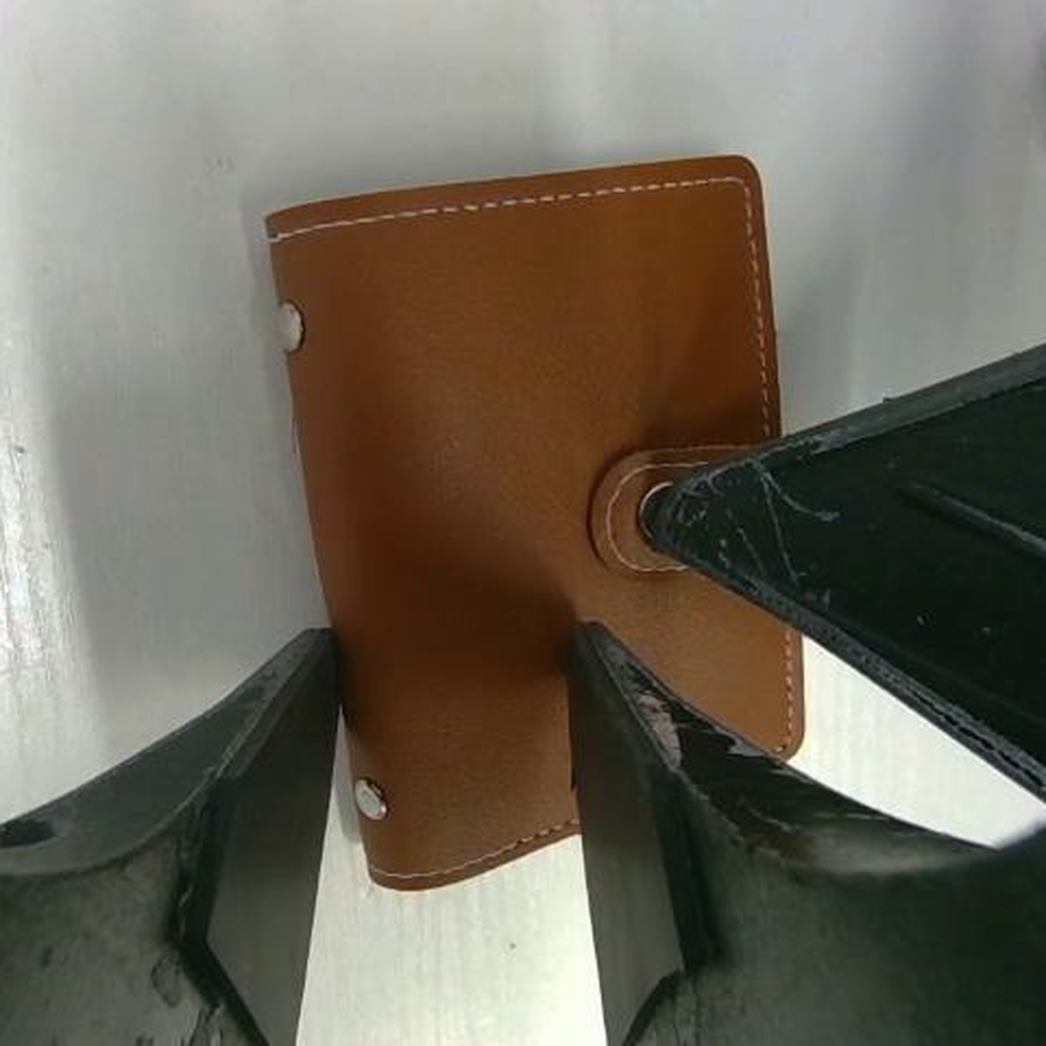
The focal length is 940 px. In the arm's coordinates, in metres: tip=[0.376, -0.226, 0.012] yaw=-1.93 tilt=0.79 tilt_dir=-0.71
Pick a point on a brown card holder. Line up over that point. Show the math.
Brown card holder: pixel (532, 358)
Spot straight below the gripper: (449, 643)
Gap right in the image ≈ 0.011 m
Gap up in the image ≈ 0.045 m
Image right, in the arm's axes = (cos(yaw), sin(yaw)) = (cos(-1.93), sin(-1.93)) = (-0.352, -0.936)
Image up, in the arm's axes = (-sin(yaw), cos(yaw)) = (0.936, -0.352)
Move = gap right * image right + gap up * image up = 0.011 * (-0.352, -0.936) + 0.045 * (0.936, -0.352) = (0.038, -0.026) m
Goal = tip + move = (0.376, -0.226) + (0.038, -0.026) = (0.414, -0.252) m
Length of the move = sqrt(0.038^2 + (-0.026)^2) = 0.046 m
Already lined up (within 0.02 m)? 0.046 >= 0.02, so no
